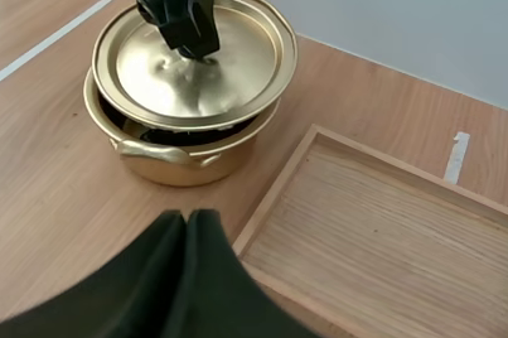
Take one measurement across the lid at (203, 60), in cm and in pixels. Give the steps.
Real size ≈ 16.5 cm
Edges: (97, 84), (296, 41)
Size in the image = √((296 − 97)² + (84 − 41)²) = 204 px
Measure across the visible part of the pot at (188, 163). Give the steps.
Real size ≈ 13.1 cm
Edges: (94, 121), (252, 148)
Size in the image = √((252 − 94)² + (148 − 121)²) = 160 px
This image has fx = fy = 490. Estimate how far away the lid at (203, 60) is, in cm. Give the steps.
Depth = focal length × real size / size in the image = 490 × 16.5 / 204 = 39.6 cm
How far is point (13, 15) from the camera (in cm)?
59.0
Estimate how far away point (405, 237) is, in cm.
38.7
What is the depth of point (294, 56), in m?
0.398
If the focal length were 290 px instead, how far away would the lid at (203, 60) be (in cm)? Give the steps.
Depth = focal length × real size / size in the image = 290 × 16.5 / 204 = 23.5 cm
